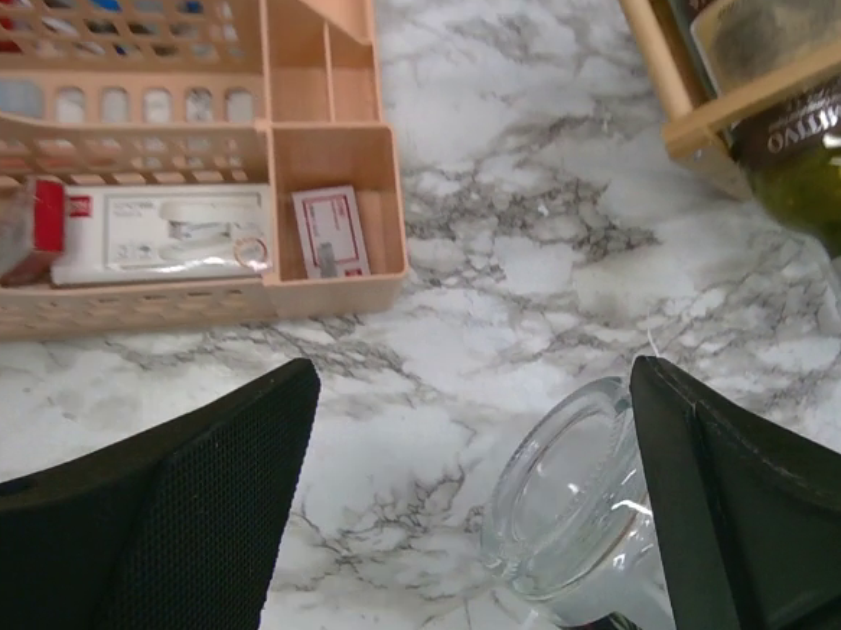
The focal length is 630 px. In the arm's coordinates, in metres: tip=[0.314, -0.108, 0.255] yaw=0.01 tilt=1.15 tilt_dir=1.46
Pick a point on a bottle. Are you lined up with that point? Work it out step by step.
Bottle: at (818, 147)
Where the gripper would land, going straight down: (387, 424)
Gap right in the image ≈ 0.176 m
Gap up in the image ≈ 0.116 m
Image right, in the arm's axes = (cos(yaw), sin(yaw)) = (cos(0.01), sin(0.01)) = (1.000, 0.010)
Image up, in the arm's axes = (-sin(yaw), cos(yaw)) = (-0.010, 1.000)
Move = gap right · image right + gap up · image up = 0.176 · (1.000, 0.010) + 0.116 · (-0.010, 1.000) = (0.175, 0.118) m
Target = tip + move = (0.314, -0.108) + (0.175, 0.118) = (0.489, 0.010) m
Length of the move = √(0.175² + 0.118²) = 0.211 m
Lined up (within 0.02 m)? 0.211 ≥ 0.02, so no
